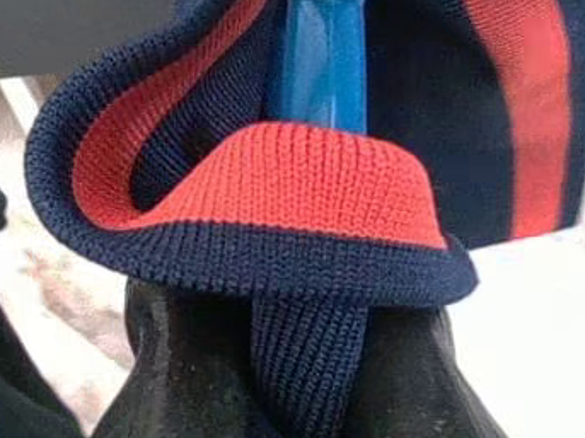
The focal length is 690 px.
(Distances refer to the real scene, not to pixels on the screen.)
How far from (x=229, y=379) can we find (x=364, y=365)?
1.3 cm

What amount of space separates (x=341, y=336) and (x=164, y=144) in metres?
0.04

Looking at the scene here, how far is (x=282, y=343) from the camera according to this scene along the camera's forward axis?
64 mm

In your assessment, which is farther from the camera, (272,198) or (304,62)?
(304,62)

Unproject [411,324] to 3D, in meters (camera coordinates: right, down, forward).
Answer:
(0.012, 0.011, 0.069)

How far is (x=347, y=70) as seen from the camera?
90mm

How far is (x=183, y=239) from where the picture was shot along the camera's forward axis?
2.47 inches

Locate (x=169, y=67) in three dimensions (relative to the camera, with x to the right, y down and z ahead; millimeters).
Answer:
(-15, -19, 85)

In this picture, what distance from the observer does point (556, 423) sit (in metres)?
0.79

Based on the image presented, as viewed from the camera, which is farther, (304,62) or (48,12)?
(48,12)

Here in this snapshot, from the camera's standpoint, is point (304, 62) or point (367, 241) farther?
point (304, 62)

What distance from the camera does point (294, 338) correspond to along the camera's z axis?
0.06 m

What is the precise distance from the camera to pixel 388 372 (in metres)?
0.06

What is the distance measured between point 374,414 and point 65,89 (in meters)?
0.05

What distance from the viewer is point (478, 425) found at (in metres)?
0.06

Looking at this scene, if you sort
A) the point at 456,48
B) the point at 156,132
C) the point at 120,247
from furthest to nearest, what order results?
the point at 456,48
the point at 156,132
the point at 120,247

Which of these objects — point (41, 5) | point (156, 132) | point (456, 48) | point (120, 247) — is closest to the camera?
point (120, 247)

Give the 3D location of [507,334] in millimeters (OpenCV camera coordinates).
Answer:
(260, 143, 851)

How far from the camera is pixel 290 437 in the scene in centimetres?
6.5

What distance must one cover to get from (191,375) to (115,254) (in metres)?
0.01

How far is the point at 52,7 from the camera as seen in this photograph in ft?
2.43

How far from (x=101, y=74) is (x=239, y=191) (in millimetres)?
24
